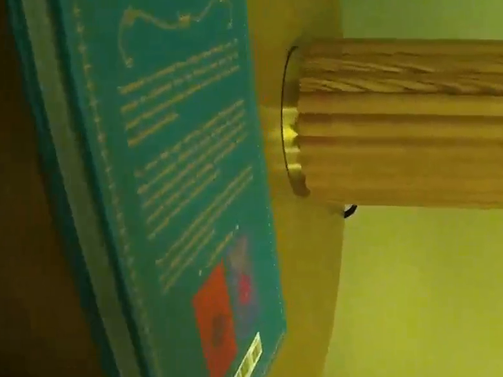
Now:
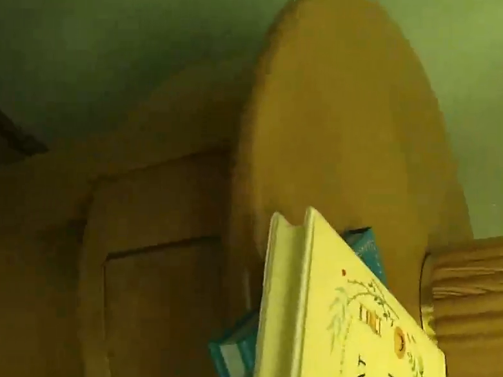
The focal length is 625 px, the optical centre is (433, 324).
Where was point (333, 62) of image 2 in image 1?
out of view
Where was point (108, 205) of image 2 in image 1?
out of view
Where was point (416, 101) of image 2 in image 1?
out of view
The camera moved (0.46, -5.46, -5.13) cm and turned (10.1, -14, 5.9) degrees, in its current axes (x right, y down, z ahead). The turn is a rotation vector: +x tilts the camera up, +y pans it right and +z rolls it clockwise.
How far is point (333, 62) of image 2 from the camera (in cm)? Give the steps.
In image 1: out of view, so can't triangulate
Estimated depth ≈ 37.3 cm
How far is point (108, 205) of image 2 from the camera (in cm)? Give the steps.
In image 1: out of view, so can't triangulate
Estimated depth ≈ 33.5 cm
